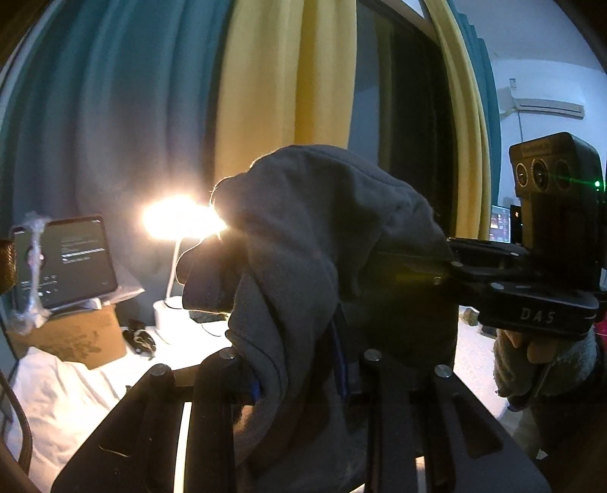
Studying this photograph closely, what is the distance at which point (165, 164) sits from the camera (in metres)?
0.38

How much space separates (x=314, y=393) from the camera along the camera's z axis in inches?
3.50

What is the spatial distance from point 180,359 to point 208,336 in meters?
0.10

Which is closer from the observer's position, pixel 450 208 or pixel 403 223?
pixel 403 223

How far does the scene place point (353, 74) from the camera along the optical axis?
463 millimetres

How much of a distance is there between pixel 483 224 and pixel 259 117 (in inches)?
37.87

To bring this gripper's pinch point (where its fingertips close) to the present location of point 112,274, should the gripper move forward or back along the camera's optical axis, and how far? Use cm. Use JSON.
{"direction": "forward", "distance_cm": 20.2}

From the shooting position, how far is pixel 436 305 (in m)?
0.12

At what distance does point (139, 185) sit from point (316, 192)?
0.43 metres

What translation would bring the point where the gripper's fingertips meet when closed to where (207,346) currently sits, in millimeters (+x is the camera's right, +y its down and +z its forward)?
(-204, 174, 317)

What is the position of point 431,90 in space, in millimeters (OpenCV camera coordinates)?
(706, -867, 892)

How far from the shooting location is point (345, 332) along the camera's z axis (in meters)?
0.09

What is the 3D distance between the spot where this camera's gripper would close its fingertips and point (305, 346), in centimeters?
4.2

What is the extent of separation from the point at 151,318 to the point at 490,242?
2.097ft

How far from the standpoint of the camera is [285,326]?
3.37 inches

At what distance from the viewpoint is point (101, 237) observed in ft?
1.11

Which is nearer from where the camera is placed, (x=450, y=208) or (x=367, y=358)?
(x=367, y=358)

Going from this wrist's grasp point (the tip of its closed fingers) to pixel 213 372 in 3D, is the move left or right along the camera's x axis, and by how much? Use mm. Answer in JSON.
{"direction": "left", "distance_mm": 30}

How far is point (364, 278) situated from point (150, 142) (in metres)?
0.45

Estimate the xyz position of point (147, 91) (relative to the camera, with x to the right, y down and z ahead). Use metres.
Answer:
(-0.298, -0.308, 0.294)

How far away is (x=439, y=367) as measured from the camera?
2.55 inches

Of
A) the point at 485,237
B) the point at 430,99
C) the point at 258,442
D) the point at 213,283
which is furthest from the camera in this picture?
the point at 430,99

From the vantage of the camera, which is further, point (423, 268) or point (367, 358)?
point (423, 268)

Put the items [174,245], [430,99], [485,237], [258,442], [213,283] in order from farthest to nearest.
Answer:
[430,99] > [485,237] > [174,245] > [213,283] > [258,442]

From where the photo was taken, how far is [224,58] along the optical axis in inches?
14.76

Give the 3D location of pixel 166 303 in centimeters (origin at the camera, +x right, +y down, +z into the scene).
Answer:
(-31.4, 12.4, 46.6)
